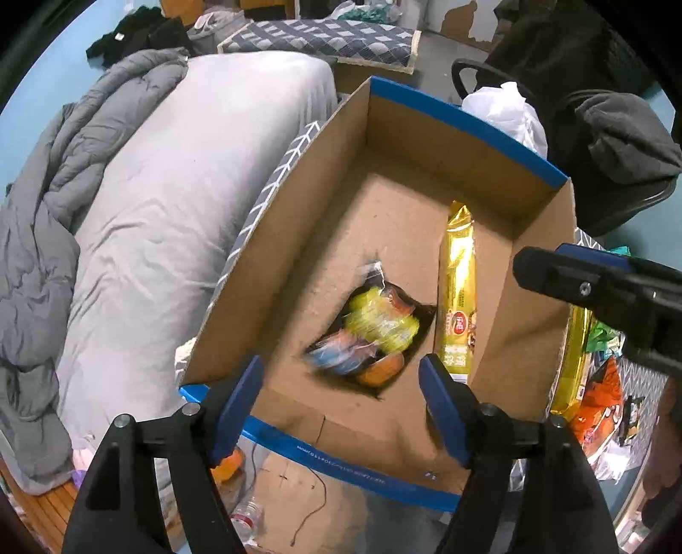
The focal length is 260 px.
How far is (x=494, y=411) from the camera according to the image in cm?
6.9

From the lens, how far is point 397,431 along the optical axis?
0.23 meters

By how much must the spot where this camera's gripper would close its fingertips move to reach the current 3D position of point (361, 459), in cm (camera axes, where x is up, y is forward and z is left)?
(-8.8, 2.7, -1.6)

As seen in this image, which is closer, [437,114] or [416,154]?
[437,114]

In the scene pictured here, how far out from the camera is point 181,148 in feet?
2.01

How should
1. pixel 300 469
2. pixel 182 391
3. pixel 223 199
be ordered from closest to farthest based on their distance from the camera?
1. pixel 182 391
2. pixel 223 199
3. pixel 300 469

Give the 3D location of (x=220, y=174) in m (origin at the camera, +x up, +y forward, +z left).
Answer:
(0.294, 0.593, 0.312)

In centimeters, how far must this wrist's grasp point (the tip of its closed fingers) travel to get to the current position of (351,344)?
9.2

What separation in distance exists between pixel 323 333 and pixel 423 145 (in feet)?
0.74

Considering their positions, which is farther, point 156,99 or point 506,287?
point 156,99

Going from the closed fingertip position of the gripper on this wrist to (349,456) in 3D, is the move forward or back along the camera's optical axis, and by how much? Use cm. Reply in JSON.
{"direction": "forward", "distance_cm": 2.6}

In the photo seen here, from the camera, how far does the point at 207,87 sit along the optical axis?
683 millimetres

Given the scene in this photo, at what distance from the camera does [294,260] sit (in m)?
0.25

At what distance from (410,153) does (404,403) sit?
271 millimetres

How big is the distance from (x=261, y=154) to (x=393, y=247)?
1.845ft

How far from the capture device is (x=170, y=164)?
0.60m

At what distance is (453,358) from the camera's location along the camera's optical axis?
0.662ft

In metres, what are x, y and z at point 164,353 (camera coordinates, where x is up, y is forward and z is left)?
(-0.156, 0.506, 0.412)

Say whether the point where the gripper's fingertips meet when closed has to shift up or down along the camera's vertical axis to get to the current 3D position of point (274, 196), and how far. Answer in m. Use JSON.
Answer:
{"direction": "up", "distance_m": 0.094}

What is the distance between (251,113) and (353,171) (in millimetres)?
598

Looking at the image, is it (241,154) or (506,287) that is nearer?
(506,287)

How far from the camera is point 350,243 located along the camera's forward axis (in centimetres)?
26.8

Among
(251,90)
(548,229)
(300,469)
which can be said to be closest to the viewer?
(548,229)

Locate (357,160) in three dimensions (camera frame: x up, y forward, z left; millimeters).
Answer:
(150, 284, -21)

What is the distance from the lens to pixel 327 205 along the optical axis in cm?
27.1

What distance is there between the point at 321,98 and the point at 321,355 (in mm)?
943

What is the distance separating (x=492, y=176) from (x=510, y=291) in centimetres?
12.6
